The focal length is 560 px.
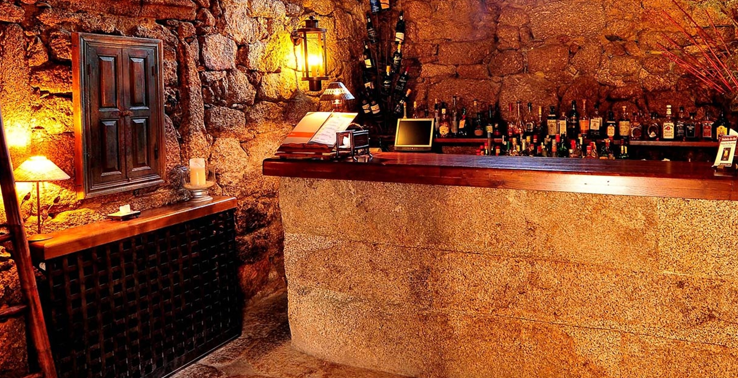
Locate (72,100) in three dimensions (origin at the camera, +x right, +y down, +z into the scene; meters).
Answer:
(-1.39, -0.43, 2.77)

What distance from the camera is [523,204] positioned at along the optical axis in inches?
94.8

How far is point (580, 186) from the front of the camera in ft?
7.26

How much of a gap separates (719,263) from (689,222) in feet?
0.60

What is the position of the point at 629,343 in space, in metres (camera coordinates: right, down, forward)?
(1.08, 0.63, 2.29)

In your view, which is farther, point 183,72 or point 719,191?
point 183,72

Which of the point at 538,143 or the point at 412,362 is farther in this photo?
the point at 538,143

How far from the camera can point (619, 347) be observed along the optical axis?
2308 millimetres

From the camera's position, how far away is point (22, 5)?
8.47 ft

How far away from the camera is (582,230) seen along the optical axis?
7.55 ft

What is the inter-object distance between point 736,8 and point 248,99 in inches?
134

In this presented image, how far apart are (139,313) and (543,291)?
75.4 inches

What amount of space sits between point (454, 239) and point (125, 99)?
1.82 metres

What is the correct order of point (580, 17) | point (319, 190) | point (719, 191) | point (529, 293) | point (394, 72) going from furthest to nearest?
1. point (394, 72)
2. point (580, 17)
3. point (319, 190)
4. point (529, 293)
5. point (719, 191)

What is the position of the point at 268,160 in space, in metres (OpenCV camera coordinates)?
(-0.52, -0.15, 3.01)

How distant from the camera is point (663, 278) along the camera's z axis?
218 centimetres

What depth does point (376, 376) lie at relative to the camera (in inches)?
112

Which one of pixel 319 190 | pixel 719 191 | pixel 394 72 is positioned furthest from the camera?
pixel 394 72

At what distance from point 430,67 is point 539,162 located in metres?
2.40

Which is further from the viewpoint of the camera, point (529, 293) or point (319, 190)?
point (319, 190)

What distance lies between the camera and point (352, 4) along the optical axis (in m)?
4.84

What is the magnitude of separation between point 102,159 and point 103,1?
791 mm

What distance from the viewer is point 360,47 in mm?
4966
